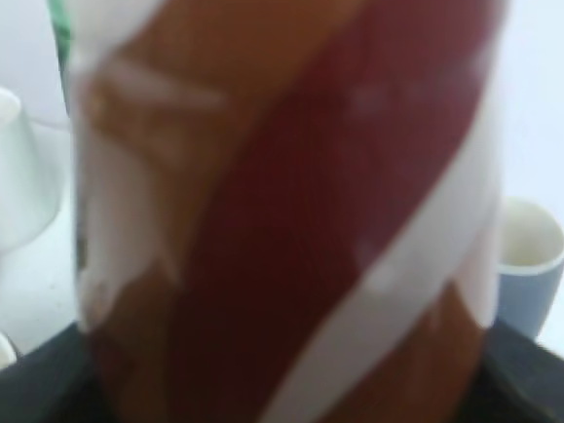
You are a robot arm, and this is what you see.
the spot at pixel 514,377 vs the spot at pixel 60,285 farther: spot at pixel 60,285
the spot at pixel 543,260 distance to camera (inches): 9
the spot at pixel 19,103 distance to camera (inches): 12
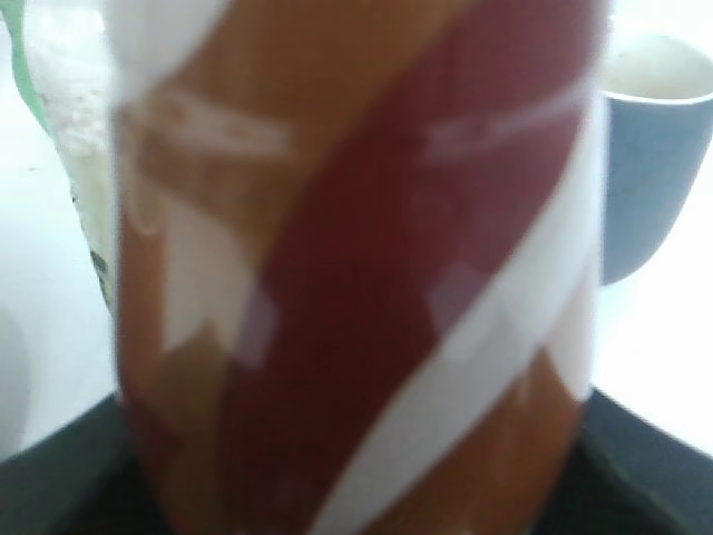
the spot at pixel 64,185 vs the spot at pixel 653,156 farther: spot at pixel 64,185
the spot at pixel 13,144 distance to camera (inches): 10
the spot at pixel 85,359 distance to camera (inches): 7
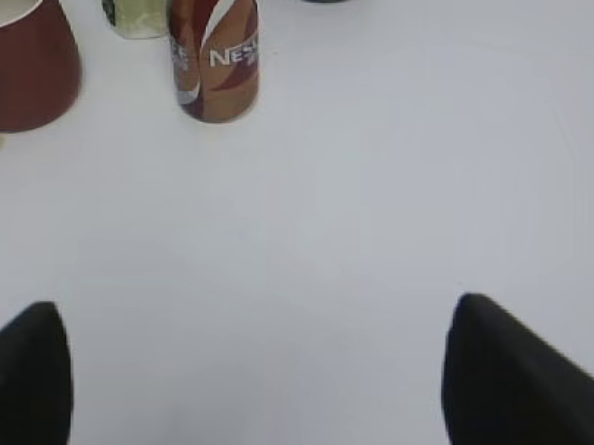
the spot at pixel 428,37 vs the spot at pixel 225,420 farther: spot at pixel 428,37
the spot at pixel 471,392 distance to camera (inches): 4
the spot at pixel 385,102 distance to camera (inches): 19
